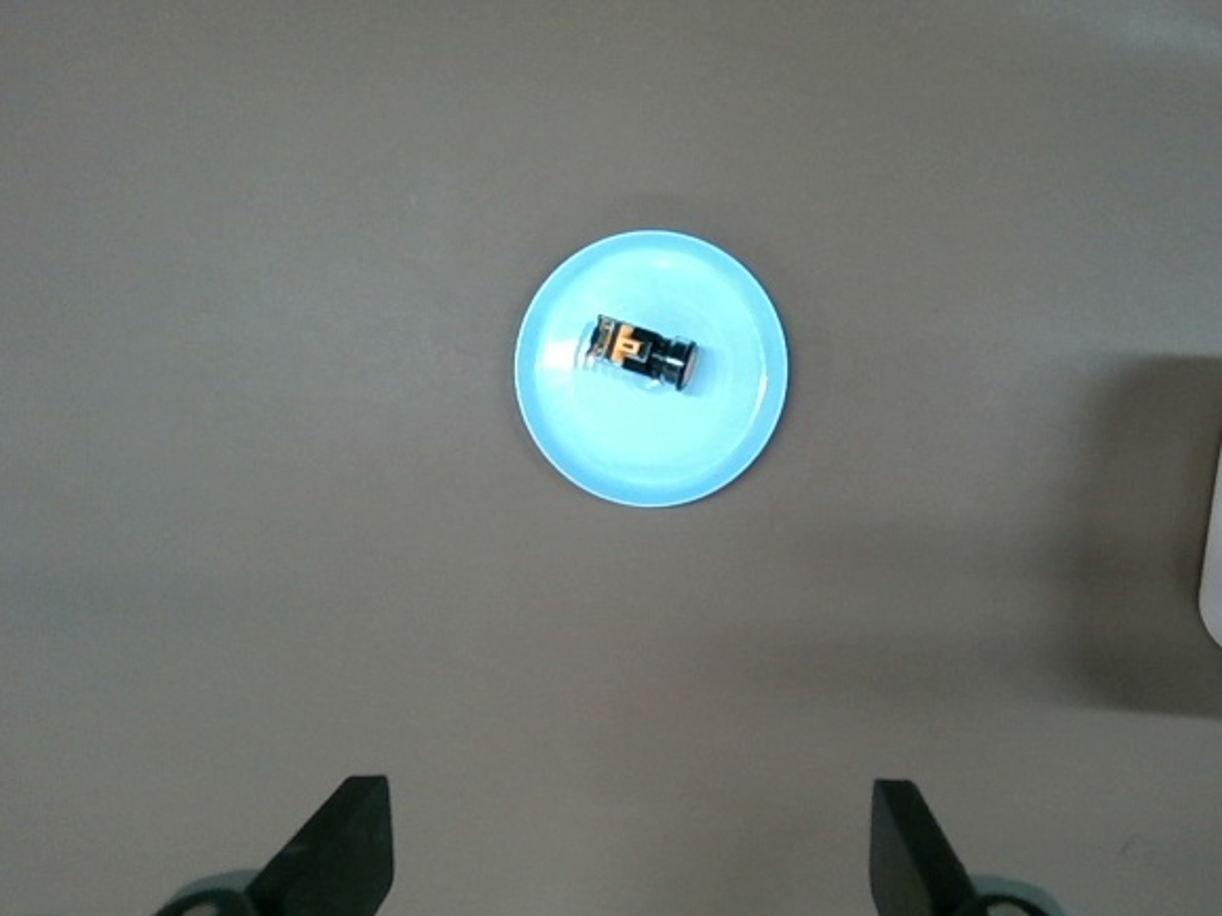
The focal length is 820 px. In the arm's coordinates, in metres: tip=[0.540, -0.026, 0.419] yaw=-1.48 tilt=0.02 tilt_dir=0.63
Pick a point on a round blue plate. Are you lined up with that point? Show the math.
Round blue plate: at (640, 444)
Spot straight below the gripper: (673, 558)
Offset right in the picture ≈ -0.022 m
Offset up in the picture ≈ 0.081 m
Picture right, in the arm's axes = (cos(yaw), sin(yaw)) = (cos(-1.48), sin(-1.48)) = (0.091, -0.996)
Picture up, in the arm's axes = (-sin(yaw), cos(yaw)) = (0.996, 0.091)
Move = offset right * picture right + offset up * picture up = -0.022 * (0.091, -0.996) + 0.081 * (0.996, 0.091) = (0.079, 0.029) m
Goal = tip + move = (0.540, -0.026) + (0.079, 0.029) = (0.619, 0.003) m
Distance to move = sqrt(0.079^2 + 0.029^2) = 0.084 m
Lined up (within 0.02 m)? 0.084 >= 0.02, so no
